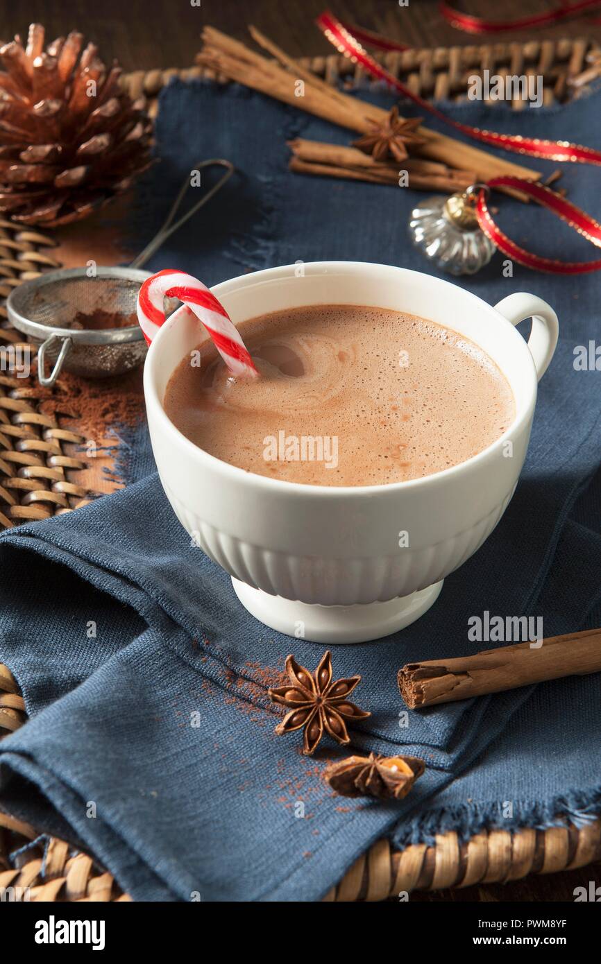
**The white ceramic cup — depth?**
15.4 inches.

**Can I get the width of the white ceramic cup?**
4.0 inches.

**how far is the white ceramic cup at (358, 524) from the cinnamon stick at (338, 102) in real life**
10.7 inches.

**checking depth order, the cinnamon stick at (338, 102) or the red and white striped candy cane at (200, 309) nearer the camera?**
The red and white striped candy cane.

